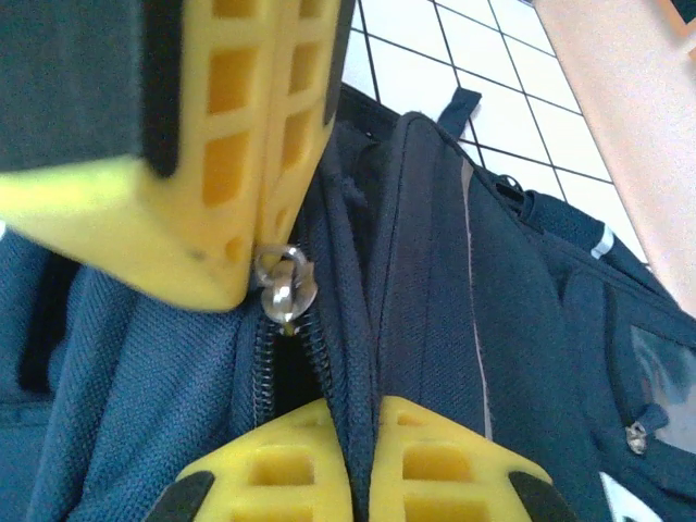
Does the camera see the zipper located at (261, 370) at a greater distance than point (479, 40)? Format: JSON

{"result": false}

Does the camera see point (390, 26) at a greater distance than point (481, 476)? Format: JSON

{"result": true}

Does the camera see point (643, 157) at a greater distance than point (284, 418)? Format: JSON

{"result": true}

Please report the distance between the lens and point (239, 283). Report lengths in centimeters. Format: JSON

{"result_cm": 7.5}

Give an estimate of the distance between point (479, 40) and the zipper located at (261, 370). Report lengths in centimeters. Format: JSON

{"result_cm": 50.5}

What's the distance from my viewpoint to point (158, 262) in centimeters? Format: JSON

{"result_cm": 6.3}

